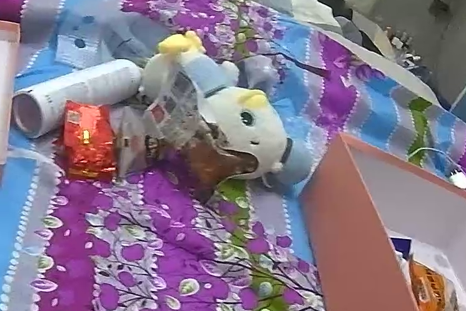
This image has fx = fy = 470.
(1) If you traced a finger across the picture starting from its left side, would it hit the white cylinder near (x=80, y=92) after the brown packet near (x=214, y=164)?
Solution: No.
(2) Which way, leftward or rightward in the camera's view, must the brown packet near (x=214, y=164) be slid to knock into the orange packet near (x=433, y=296)?
Solution: Rightward.
(3) Sweeping your eyes across the image from left to right, which do you reach first, the plush doll or the red foil packet near (x=87, y=141)?
Solution: The red foil packet.
(4) To shove the orange packet near (x=433, y=296) toward the middle of the image, which side of it do you press on, left or right?
Solution: Right.
(5) If the arm must grab whichever item is horizontally nearer the right edge of the image, which does it take, the red foil packet near (x=87, y=141) or the plush doll?
Solution: The plush doll.
(6) Reading the photo row by row from the bottom, which of the orange packet near (x=433, y=296) or the plush doll would you reach first?
Solution: The orange packet.
